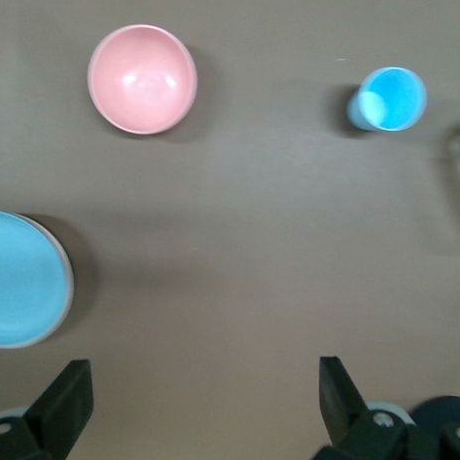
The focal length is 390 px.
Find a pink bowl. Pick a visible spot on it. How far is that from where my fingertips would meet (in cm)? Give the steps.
Where the fingertips would meet: at (207, 362), depth ≈ 16.4 cm
Pink bowl: at (143, 75), depth ≈ 52.9 cm
Forward = object depth - fingertip depth = 52.9 - 16.4 = 36.5 cm
Right of the fingertips ≈ -11.3 cm
Down from the fingertips ≈ -26.2 cm
Straight-line distance = √(forward² + right² + down²) = √(36.5² + (-11.3)² + (-26.2)²) = 46.3 cm
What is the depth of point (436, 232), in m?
0.567
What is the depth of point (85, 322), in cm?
57.9
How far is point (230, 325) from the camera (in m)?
0.580
